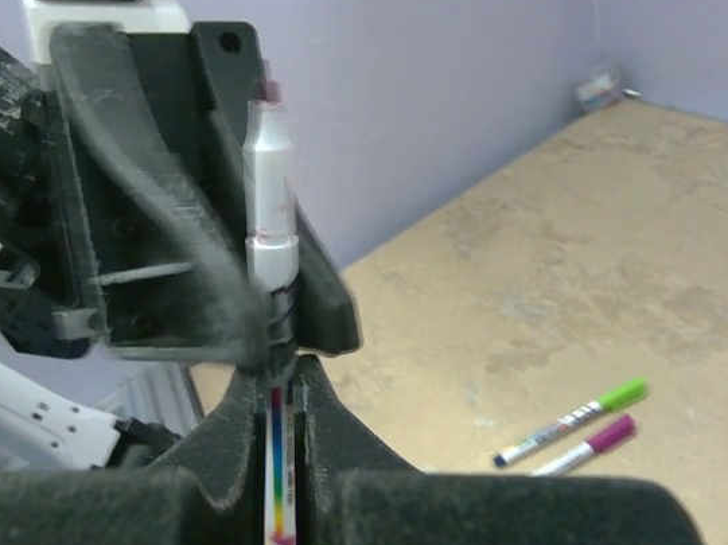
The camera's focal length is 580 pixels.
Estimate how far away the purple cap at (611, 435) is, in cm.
47.1
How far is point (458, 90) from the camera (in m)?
0.774
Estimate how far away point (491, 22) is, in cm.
74.3
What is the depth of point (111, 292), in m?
0.175
